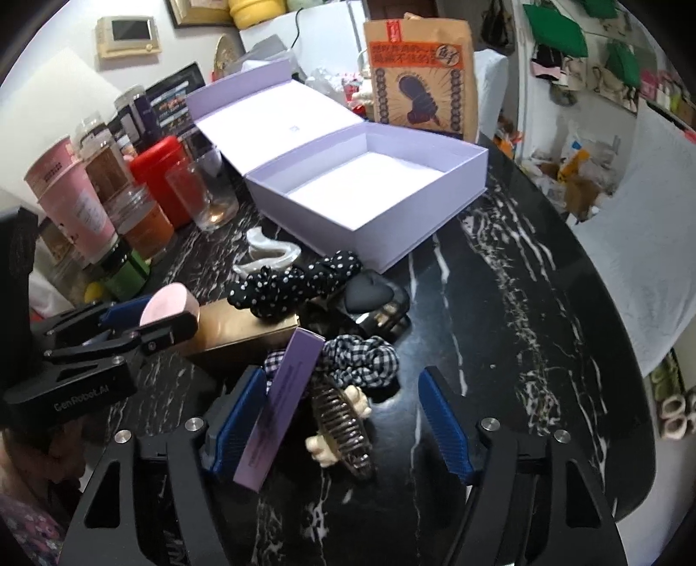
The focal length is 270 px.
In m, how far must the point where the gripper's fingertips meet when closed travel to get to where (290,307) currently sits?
0.07

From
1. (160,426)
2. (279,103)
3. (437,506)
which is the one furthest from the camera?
(279,103)

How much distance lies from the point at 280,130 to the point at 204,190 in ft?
0.49

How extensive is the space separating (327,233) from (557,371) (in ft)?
0.71

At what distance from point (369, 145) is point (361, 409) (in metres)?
0.41

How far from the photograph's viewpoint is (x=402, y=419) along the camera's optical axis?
0.508 feet

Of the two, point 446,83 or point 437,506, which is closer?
point 437,506

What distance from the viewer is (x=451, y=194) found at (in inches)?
9.57

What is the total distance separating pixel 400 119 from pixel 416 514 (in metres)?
0.46

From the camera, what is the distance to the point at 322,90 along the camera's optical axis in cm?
46.2

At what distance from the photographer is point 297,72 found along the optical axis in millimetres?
531

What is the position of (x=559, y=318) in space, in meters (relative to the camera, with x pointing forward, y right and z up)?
(0.168, 0.179, -0.017)

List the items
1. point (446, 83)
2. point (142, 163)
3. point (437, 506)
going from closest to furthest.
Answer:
1. point (437, 506)
2. point (446, 83)
3. point (142, 163)

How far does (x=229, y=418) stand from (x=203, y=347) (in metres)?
0.12

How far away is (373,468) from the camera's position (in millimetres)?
139

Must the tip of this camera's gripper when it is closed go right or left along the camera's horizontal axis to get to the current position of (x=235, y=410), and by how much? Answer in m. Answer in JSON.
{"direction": "left", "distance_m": 0.037}

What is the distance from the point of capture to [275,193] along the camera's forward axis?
0.861 ft

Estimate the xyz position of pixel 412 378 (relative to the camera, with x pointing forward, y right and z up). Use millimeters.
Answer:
(172, 47, -55)

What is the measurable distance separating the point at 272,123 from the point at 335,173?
13.6 centimetres

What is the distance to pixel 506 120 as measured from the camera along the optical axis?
1.51 metres

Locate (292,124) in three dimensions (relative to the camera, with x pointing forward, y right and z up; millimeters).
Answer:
(353, -80, 271)

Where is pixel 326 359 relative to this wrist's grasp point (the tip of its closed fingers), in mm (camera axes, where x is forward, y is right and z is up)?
(40, -11, -4)

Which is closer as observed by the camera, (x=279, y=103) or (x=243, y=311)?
(x=243, y=311)

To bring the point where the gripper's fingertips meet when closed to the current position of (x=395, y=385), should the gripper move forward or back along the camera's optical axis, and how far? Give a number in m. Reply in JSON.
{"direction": "forward", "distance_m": 0.041}

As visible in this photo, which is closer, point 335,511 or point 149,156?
point 335,511

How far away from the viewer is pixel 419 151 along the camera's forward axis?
0.33m

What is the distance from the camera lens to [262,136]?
338 millimetres
